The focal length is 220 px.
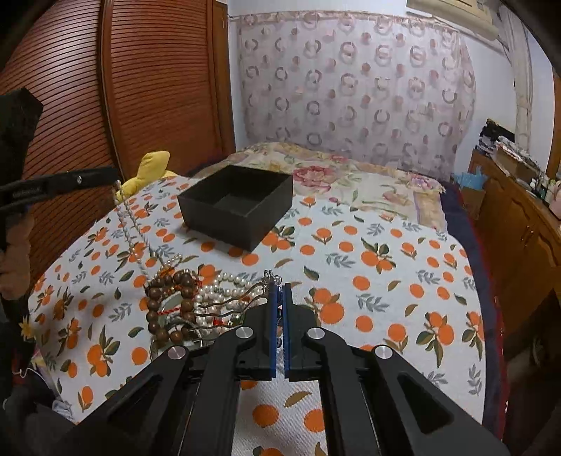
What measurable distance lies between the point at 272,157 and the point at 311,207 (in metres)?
1.022

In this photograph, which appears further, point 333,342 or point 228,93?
point 228,93

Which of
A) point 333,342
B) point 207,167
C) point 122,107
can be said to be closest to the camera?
point 333,342

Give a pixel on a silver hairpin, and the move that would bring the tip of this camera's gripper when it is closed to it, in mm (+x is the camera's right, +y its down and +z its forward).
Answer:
(238, 302), offset (-43, 31, 85)

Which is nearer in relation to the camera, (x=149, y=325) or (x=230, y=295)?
(x=149, y=325)

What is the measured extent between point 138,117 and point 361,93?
5.779 ft

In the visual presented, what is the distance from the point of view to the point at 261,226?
282 millimetres

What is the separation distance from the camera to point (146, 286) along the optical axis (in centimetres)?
23.3

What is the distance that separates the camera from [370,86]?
4.757ft

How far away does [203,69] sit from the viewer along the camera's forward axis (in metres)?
0.936

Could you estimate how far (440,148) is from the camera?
1451 mm

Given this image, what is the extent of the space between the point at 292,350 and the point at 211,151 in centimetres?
140.1

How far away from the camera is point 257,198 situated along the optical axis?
37.4 cm

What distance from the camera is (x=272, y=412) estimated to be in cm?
13.2

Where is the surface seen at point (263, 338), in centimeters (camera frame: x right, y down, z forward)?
(-0.6, 4.1, 8.0)

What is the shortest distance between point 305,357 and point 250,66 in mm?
2432

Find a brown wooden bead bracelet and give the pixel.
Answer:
(165,309)

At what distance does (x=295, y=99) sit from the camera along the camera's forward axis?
1.788 m

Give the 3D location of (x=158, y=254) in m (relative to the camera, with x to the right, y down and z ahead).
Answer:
(-0.174, 0.025, 0.276)
